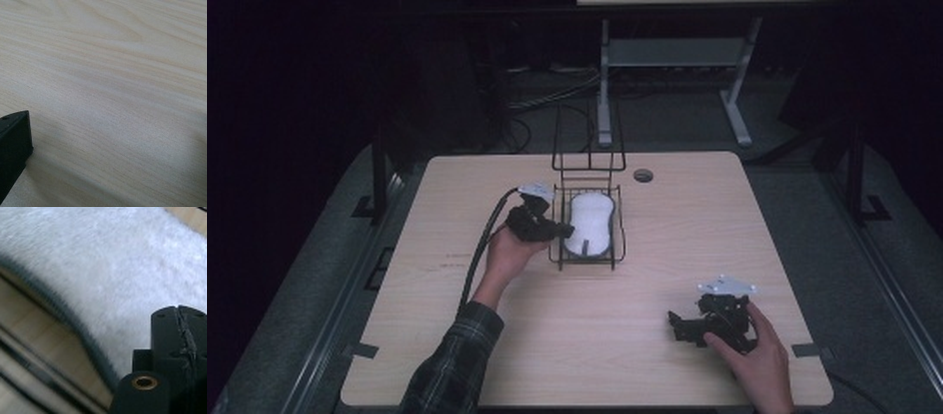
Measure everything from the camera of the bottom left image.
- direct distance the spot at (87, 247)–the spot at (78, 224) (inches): 0.5
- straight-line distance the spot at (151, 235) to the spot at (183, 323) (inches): 2.9
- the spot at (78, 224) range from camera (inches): 6.2
